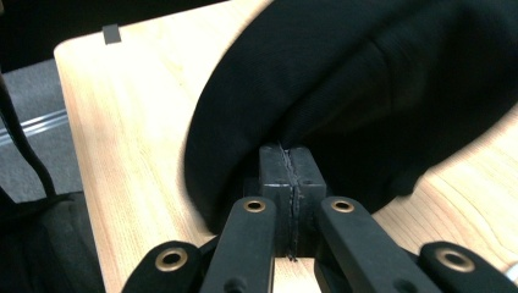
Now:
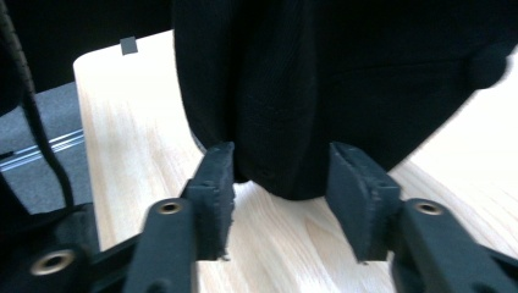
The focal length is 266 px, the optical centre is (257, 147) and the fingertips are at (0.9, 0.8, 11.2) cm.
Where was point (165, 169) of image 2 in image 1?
[153, 163]
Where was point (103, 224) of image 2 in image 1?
[95, 216]
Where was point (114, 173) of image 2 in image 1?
[103, 168]
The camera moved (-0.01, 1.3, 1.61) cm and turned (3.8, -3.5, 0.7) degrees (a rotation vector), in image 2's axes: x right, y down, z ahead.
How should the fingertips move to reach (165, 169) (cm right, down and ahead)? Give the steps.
In image 1: (153, 163)
Lens distortion: small, but there's too little parallax to triangulate reliably
Depth by eye ≈ 22.1 cm
Right of the camera = (x − centre x) × depth ÷ focal length = (165 − 257) × 22.1 ÷ 266 = -7.6 cm
Down from the camera = (y − centre y) × depth ÷ focal length = (169 − 147) × 22.1 ÷ 266 = 1.8 cm
From the fingertips = (right, down, depth) − fingertips = (-7.6, 1.8, 22.1) − (0.9, 0.8, 11.2) = (-8.5, 1.0, 10.9) cm
Between the fingers? no
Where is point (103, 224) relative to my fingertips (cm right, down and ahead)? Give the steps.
In image 1: (95, 216)
Lens distortion: small
Corrected for the turn = (95, 216) rotated by (-3.8, 3.5, -0.7) degrees = (115, 234)
Shift in x = 115 − 103 = 12 px
Pixels from centre = 115 − 257 = -142 px
Depth = (focal length × move right − pixels from centre × move ahead) ÷ shift = (266 × (-0.01) − (-142) × 1.61) ÷ 12 = (-2.66 − (-228.62)) ÷ 12 = 225.96 ÷ 12 = 18.8 cm
Right of the camera = (x − centre x) × depth ÷ focal length = (103 − 257) × 18.8 ÷ 266 = -10.9 cm
Down from the camera = (y − centre y) × depth ÷ focal length = (224 − 147) × 18.8 ÷ 266 = 5.4 cm
From the fingertips = (right, down, depth) − fingertips = (-10.9, 5.4, 18.8) − (0.9, 0.8, 11.2) = (-11.8, 4.6, 7.6) cm
Between the fingers? no
